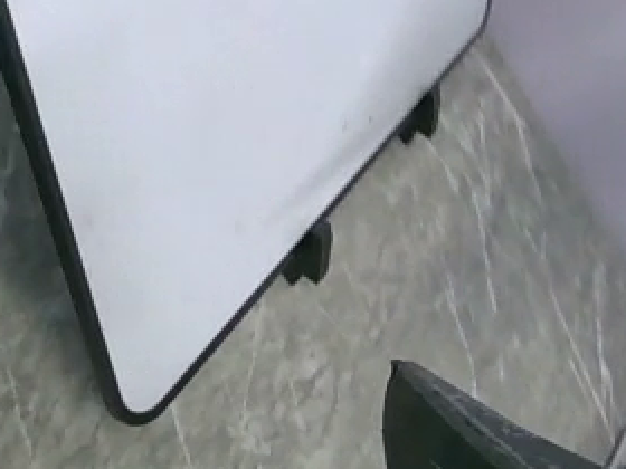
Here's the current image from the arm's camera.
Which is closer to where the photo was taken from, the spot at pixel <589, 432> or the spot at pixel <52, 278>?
spot at pixel <52, 278>
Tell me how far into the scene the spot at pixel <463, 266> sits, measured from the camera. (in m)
0.576
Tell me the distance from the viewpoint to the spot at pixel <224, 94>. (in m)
0.333
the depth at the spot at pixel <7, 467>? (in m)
0.314
